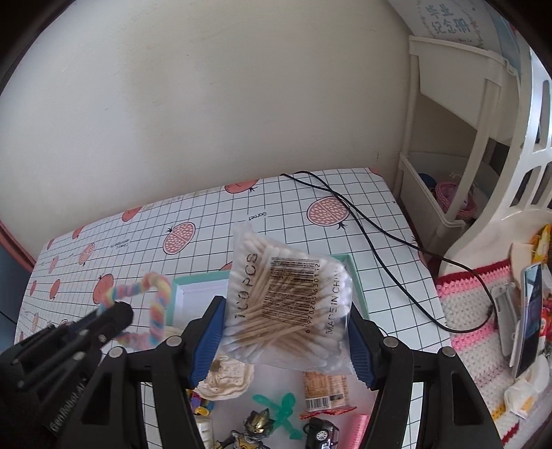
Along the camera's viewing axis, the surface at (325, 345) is 90mm out.
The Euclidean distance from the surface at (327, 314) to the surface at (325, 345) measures 15mm.
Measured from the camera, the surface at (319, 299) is 97mm away.
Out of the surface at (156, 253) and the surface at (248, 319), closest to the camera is the surface at (248, 319).
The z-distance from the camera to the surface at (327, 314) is 94mm.
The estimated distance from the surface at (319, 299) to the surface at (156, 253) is 329mm.
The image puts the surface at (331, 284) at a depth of 99mm.
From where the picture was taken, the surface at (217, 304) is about 102mm away.
